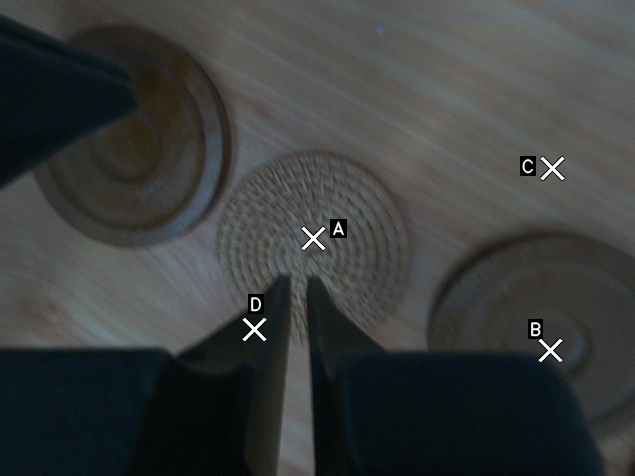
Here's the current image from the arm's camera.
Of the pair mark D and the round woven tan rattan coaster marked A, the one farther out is the round woven tan rattan coaster marked A.
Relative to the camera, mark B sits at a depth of 182 millimeters.
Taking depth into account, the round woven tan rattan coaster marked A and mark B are 126 millimeters apart.
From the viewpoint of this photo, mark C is 174 millimeters away.
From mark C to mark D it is 157 millimeters.
